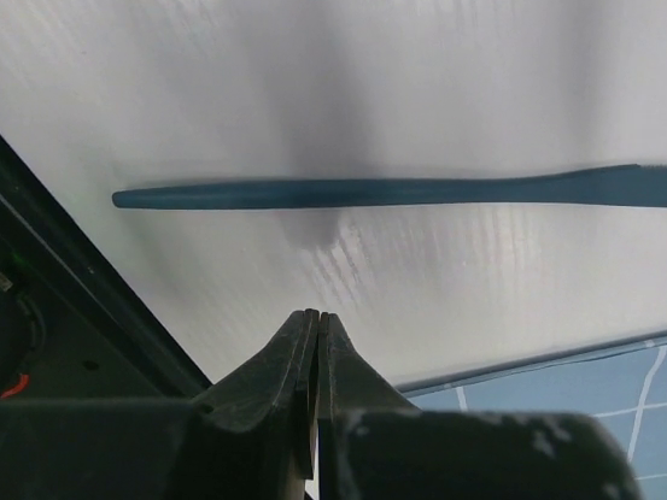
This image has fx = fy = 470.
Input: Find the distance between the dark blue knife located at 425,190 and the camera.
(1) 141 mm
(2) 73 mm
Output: (1) 141 mm
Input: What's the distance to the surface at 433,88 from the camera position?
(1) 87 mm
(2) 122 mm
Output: (2) 122 mm
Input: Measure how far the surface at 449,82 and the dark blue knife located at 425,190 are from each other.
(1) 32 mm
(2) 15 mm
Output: (1) 32 mm
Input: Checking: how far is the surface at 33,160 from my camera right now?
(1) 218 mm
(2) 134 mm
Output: (2) 134 mm
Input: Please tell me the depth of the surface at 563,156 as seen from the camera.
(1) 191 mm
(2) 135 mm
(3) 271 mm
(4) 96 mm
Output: (2) 135 mm
